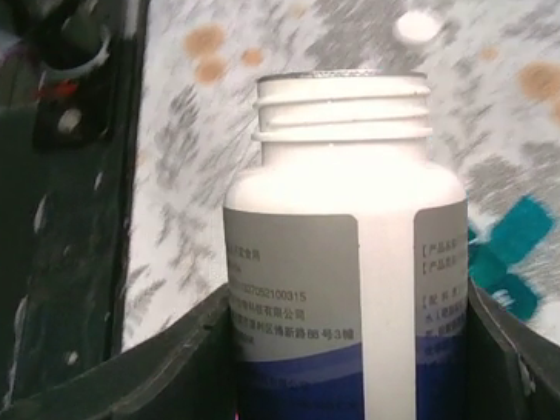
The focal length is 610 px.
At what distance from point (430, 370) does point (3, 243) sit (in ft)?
1.503

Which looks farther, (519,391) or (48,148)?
(48,148)

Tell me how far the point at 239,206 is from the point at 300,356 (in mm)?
30

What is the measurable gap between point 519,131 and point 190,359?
1.321ft

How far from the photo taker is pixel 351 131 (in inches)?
4.27

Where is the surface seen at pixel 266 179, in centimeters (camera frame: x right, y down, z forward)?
(-0.2, -0.6, 11.4)

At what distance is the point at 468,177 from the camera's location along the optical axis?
1.415ft

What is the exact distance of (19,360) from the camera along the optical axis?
0.443m

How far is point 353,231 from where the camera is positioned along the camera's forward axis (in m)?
0.104

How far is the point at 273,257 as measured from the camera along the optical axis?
11.0 cm

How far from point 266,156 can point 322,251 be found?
0.078ft

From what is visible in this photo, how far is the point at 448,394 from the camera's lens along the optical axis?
4.55 inches

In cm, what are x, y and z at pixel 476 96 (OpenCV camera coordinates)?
(15.6, -9.1, 46.7)

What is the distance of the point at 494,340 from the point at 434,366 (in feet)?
0.045

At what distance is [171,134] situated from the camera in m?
0.519

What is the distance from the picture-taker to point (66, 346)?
1.446ft

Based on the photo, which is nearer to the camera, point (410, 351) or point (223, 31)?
point (410, 351)

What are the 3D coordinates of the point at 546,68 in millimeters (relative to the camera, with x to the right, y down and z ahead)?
(215, -115, 466)

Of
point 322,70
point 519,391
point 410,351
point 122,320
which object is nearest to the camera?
point 519,391

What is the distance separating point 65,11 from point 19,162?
132 millimetres

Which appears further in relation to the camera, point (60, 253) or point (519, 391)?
point (60, 253)

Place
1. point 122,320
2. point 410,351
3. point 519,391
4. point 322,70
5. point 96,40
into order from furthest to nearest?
1. point 96,40
2. point 322,70
3. point 122,320
4. point 410,351
5. point 519,391

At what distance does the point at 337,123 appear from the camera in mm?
109
